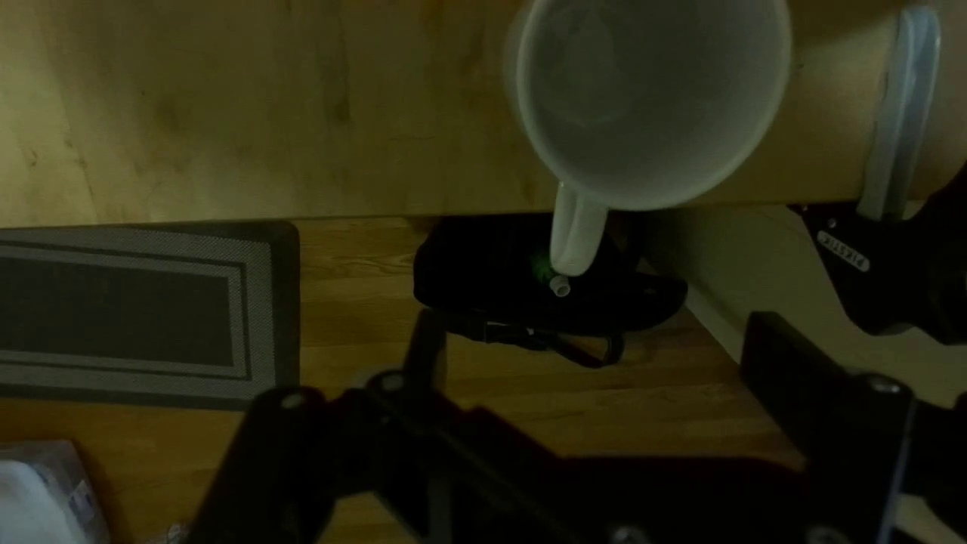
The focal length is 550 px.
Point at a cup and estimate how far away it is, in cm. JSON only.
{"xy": [658, 98], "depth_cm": 23.4}
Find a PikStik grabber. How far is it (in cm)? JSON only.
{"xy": [891, 264], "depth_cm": 26.1}
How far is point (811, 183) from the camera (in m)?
0.277
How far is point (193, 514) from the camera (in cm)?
143.1
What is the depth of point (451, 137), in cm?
26.2
